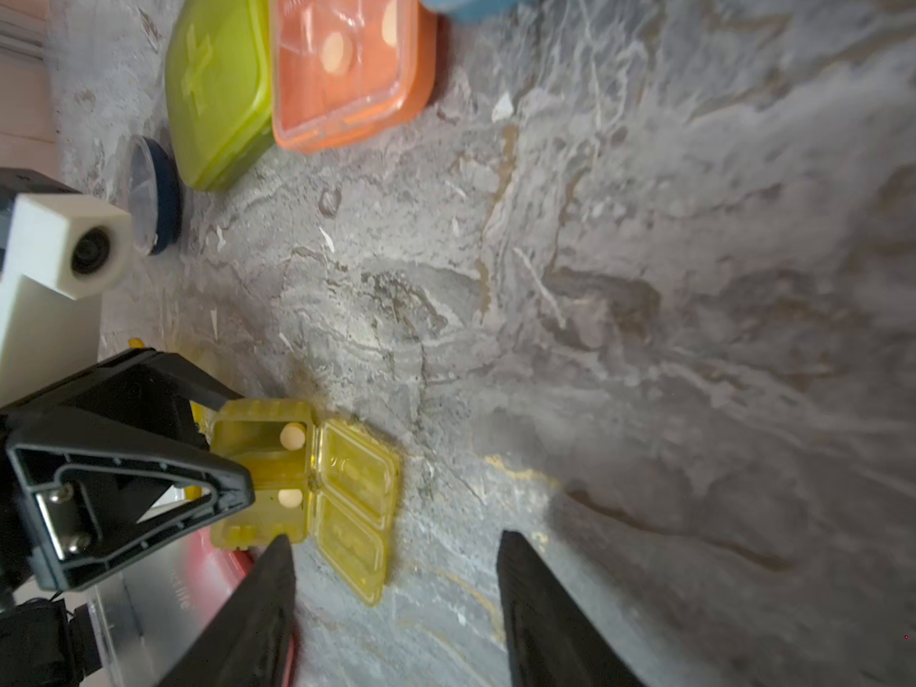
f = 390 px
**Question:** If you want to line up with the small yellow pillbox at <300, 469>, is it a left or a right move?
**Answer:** left

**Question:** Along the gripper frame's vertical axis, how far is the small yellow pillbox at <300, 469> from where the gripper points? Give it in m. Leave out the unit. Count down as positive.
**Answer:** 0.033

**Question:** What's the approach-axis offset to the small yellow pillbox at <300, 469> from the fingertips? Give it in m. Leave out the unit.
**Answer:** 0.061

